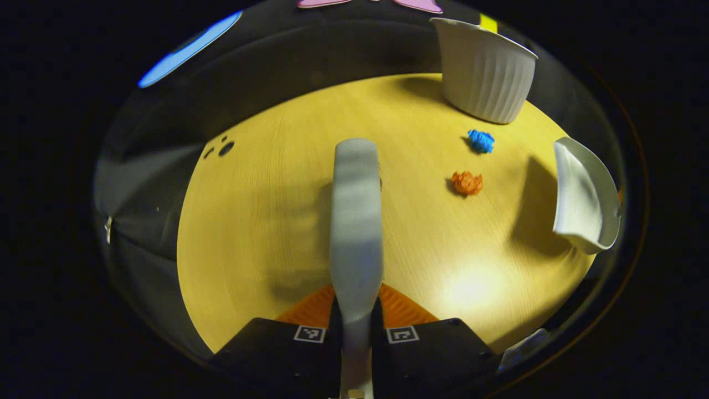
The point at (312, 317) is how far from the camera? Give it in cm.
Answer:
8.0
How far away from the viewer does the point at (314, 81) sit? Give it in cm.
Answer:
32.0
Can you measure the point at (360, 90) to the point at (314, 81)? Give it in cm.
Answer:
11.7
